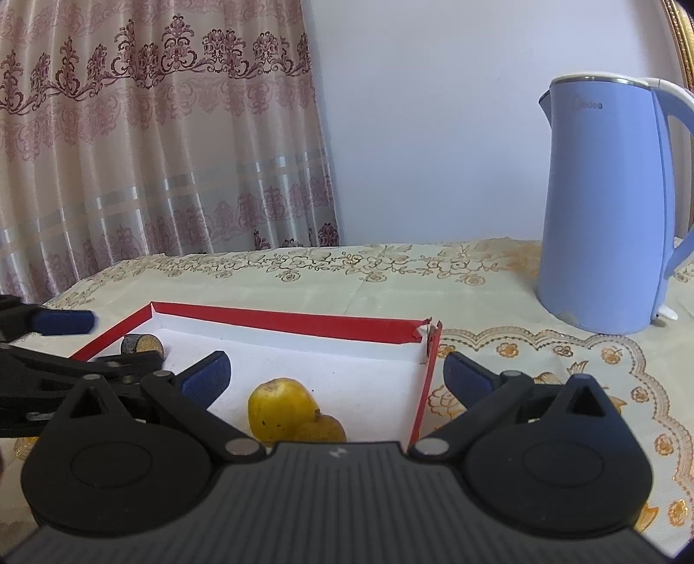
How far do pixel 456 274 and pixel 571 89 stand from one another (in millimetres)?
255

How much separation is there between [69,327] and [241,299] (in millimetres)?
236

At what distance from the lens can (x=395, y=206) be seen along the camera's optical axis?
3.689 feet

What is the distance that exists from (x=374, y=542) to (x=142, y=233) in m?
1.001

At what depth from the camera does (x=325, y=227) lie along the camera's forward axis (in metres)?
1.340

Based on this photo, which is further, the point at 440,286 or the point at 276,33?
the point at 276,33

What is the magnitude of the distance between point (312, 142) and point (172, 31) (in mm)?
704

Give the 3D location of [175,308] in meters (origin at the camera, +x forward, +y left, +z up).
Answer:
(0.326, 0.181, -0.036)

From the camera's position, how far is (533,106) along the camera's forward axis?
0.666m

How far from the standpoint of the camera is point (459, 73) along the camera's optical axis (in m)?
0.769

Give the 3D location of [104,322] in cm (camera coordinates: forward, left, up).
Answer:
(38.1, 34.3, -6.8)

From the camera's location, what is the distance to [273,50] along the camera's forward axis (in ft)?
3.219

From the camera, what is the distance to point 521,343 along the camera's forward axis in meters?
0.235

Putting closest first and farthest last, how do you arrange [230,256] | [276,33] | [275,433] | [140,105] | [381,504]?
1. [381,504]
2. [275,433]
3. [230,256]
4. [140,105]
5. [276,33]

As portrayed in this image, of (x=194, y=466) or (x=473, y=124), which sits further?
(x=473, y=124)

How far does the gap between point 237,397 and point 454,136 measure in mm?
936

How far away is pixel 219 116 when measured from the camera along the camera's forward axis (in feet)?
2.976

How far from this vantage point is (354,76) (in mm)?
1008

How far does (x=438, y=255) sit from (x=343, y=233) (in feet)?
2.961

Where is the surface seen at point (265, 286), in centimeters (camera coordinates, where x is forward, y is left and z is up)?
(42.4, 9.7, -1.4)

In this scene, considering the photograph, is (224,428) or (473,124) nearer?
(224,428)

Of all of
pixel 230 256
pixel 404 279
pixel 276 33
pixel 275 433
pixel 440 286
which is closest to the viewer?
pixel 275 433

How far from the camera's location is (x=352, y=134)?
3.674ft
